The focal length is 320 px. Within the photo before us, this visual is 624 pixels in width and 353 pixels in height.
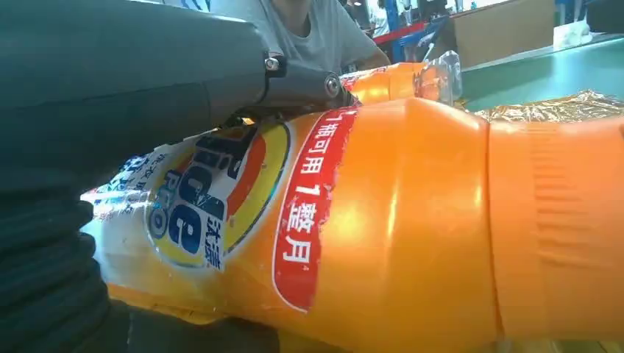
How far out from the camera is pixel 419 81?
1.007 ft
